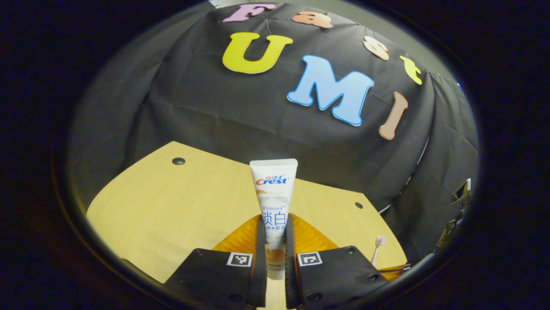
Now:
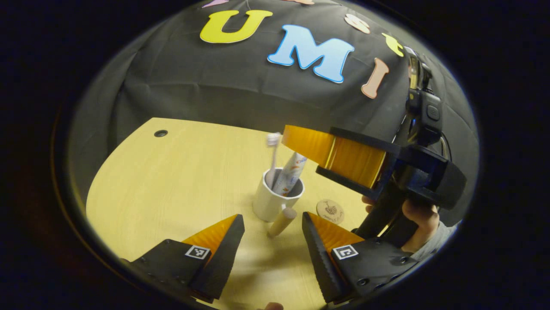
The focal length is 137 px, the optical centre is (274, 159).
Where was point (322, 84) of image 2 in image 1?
[340, 127]
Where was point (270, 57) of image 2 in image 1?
[289, 95]
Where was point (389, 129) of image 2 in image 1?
[404, 171]
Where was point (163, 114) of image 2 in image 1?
[183, 140]
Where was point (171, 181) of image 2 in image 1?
[180, 212]
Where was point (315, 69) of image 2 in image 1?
[334, 110]
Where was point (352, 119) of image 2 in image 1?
[368, 163]
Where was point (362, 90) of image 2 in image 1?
[380, 132]
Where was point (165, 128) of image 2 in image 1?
[183, 157]
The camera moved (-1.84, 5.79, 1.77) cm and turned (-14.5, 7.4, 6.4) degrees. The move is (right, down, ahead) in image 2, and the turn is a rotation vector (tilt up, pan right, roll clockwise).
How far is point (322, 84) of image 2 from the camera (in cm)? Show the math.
Match in image 1: (340, 127)
Lens distortion: too large to triangulate
Depth by eye ≈ 55.1 cm
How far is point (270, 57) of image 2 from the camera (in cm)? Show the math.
Match in image 1: (289, 95)
Lens distortion: too large to triangulate
Depth by eye ≈ 43.5 cm
